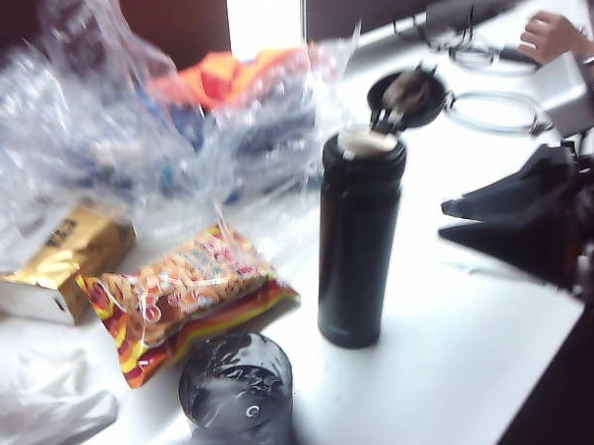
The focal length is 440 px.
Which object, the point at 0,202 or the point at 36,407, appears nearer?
the point at 36,407

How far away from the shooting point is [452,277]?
0.499 m

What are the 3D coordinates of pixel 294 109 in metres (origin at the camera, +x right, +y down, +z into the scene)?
(-0.003, -0.125, 0.493)

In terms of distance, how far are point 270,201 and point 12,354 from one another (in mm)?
326

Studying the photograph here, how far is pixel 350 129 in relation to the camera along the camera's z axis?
32.9cm

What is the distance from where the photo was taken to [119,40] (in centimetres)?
45.4

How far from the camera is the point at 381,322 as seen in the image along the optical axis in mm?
452

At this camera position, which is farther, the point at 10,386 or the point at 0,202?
the point at 0,202

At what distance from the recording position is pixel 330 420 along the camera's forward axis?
0.375m

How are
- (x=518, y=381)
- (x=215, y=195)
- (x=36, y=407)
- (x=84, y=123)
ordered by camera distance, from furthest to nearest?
(x=215, y=195), (x=84, y=123), (x=518, y=381), (x=36, y=407)

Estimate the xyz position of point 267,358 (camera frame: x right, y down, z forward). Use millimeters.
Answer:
(-22, 101, 333)

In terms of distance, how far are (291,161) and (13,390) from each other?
1.198ft

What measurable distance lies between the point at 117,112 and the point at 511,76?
0.828m

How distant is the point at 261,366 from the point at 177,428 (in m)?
0.098

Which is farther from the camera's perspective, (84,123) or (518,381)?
(84,123)

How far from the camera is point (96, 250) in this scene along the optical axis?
18.61 inches

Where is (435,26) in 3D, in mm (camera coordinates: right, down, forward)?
(369, -526, 1200)

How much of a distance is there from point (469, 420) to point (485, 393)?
0.032 m

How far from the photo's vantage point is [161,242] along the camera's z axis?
1.790ft

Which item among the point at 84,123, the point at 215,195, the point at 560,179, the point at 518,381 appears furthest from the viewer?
the point at 215,195

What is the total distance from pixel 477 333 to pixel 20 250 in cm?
46.6

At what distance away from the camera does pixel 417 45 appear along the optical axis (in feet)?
3.599

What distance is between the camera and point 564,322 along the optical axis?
450mm
